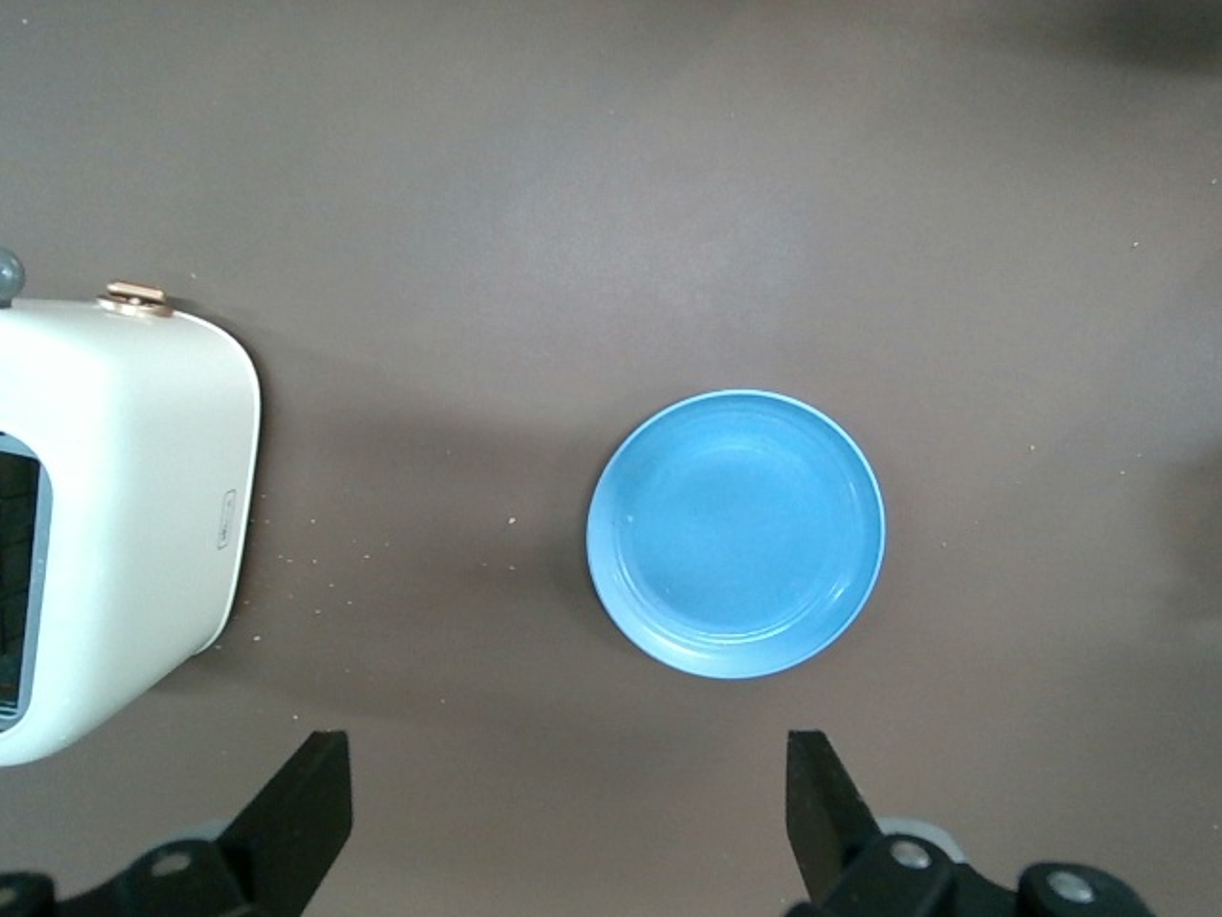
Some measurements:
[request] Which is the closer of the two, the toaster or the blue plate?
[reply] That would be the toaster.
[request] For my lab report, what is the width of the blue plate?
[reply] 199 mm, roughly.
